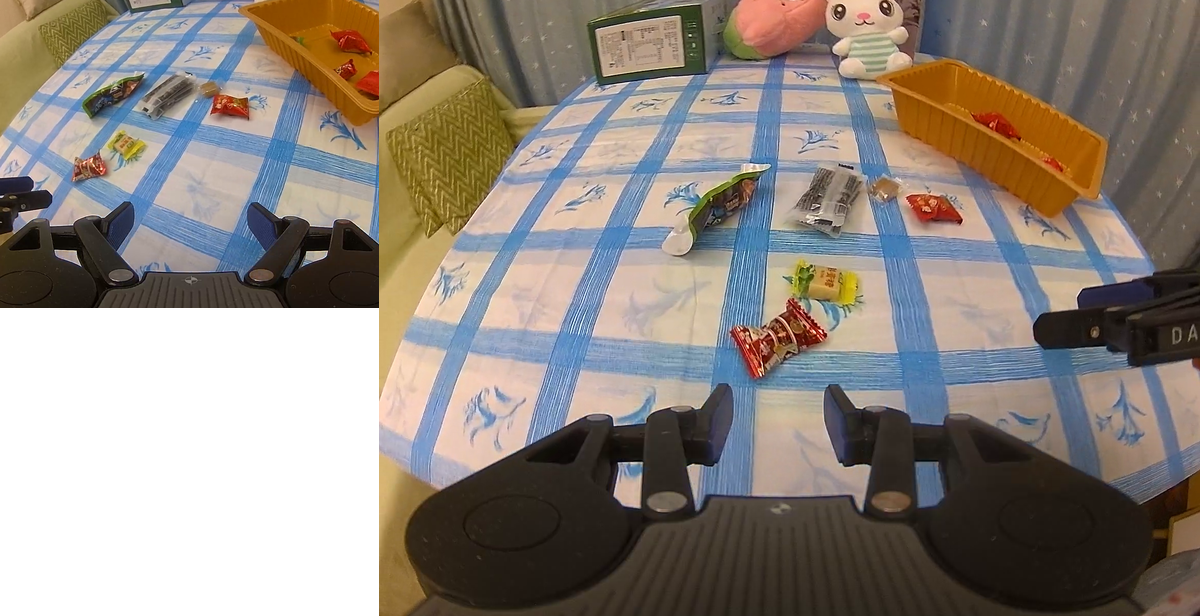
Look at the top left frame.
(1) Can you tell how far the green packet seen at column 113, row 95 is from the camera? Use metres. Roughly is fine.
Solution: 0.35 m
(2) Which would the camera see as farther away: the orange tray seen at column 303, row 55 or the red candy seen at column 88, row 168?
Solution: the red candy
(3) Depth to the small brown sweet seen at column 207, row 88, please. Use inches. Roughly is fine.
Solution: 12 in
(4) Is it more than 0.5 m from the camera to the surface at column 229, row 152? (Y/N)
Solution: N
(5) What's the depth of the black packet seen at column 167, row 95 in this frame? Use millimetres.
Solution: 312 mm
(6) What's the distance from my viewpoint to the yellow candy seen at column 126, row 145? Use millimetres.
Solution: 289 mm
